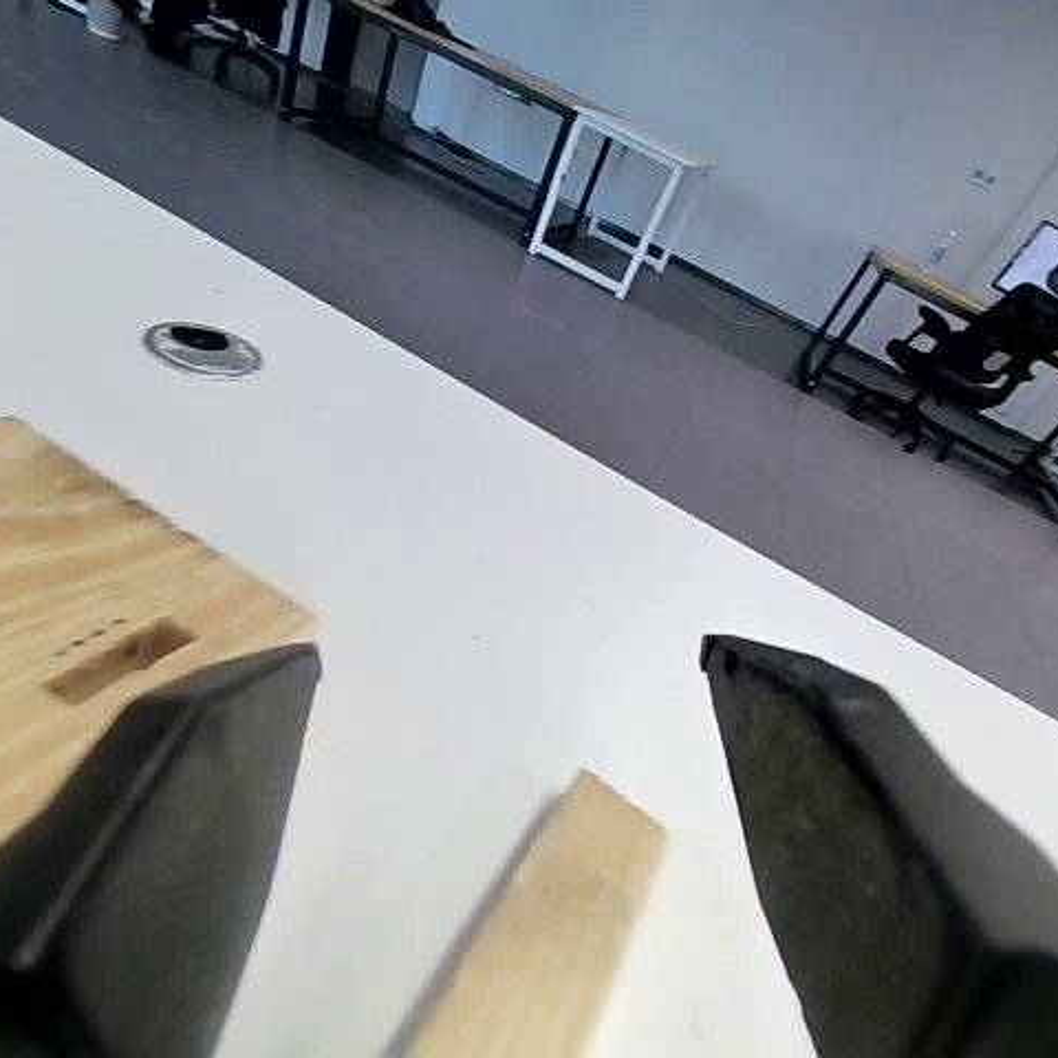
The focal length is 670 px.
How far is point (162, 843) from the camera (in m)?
0.060
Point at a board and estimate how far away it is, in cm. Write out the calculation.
Pixel: (530, 986)
Opposite edges: (494, 910), (613, 978)
Size in the image = sqrt((613 - 494)**2 + (978 - 910)**2) = 137 px
Actual size ~ 3.3 cm
Distance from the camera = focal length * actual size / size in the image = 670 * 3.3 / 137 = 16.1 cm
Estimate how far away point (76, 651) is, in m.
0.181
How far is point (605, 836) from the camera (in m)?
0.193
